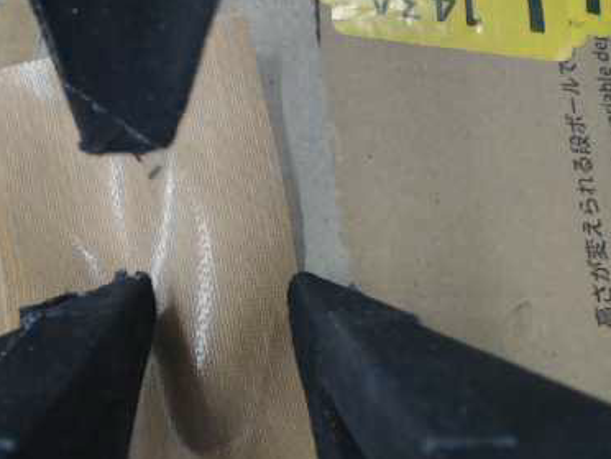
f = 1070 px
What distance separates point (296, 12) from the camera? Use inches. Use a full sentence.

Point (296, 12) appears at a camera distance of 7.6 inches.

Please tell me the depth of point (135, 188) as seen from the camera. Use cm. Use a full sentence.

The camera sees point (135, 188) at a depth of 17.6 centimetres.

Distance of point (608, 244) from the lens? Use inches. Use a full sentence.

Point (608, 244) appears at a camera distance of 7.6 inches.

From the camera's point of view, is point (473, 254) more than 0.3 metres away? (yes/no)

No.

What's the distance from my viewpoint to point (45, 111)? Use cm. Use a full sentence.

The z-distance from the camera to point (45, 111) is 18.1 centimetres.

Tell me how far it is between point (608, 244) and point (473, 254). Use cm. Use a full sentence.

The distance from point (608, 244) to point (473, 254) is 2.6 centimetres.

